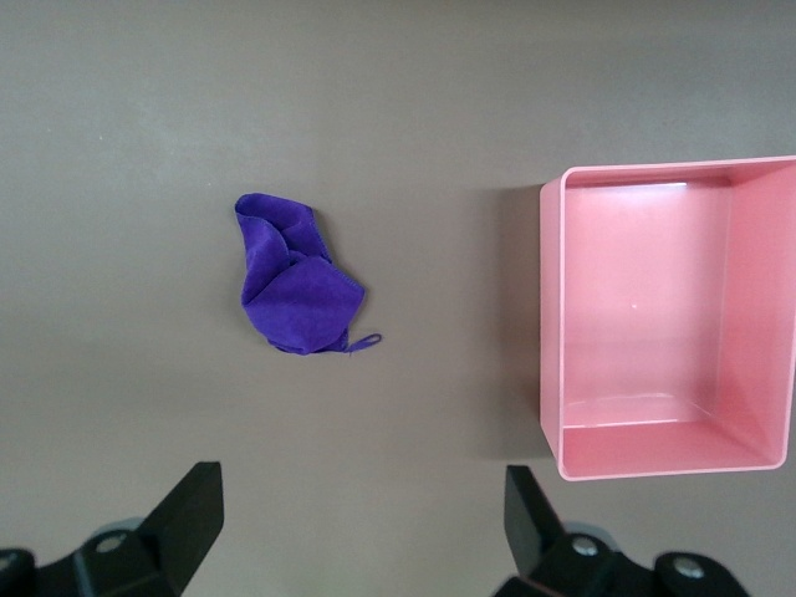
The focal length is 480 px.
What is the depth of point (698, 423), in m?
0.60
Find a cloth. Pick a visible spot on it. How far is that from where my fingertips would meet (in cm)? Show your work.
Where the fingertips would meet: pixel (369, 475), depth ~ 16.4 cm
Cloth: pixel (296, 294), depth ~ 52.0 cm
Ahead = object depth - fingertip depth = 52.0 - 16.4 = 35.6 cm
Right of the fingertips ~ -10.2 cm
Down from the fingertips ~ -6.7 cm
Distance = sqrt(ahead**2 + right**2 + down**2) = sqrt(35.6**2 + (-10.2)**2 + (-6.7)**2) = 37.6 cm
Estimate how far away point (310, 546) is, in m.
0.63
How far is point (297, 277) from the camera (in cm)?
52.4
